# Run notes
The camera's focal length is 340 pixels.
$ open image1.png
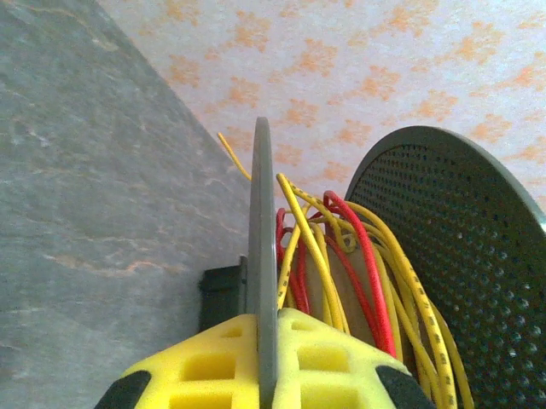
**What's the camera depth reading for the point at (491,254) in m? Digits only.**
0.095

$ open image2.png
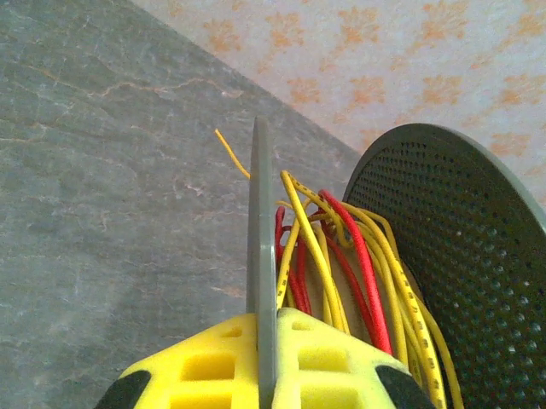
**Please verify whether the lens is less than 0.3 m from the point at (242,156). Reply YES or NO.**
NO

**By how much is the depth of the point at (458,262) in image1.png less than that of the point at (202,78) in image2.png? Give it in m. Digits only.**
0.367

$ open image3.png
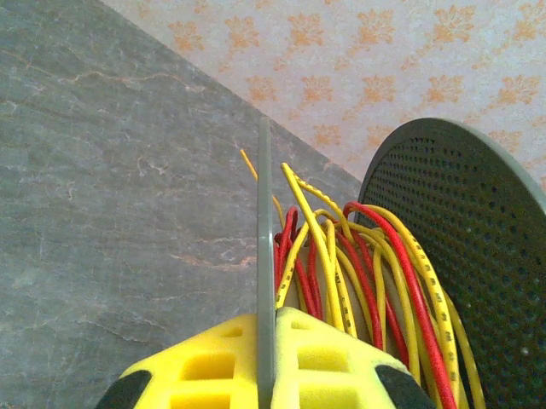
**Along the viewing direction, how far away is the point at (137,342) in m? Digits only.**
0.344

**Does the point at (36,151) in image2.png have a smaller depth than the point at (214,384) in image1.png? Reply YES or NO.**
NO

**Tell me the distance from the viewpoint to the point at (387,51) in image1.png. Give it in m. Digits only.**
0.436

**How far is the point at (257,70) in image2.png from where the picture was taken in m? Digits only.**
0.503

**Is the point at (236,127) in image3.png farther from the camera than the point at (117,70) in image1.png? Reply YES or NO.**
YES

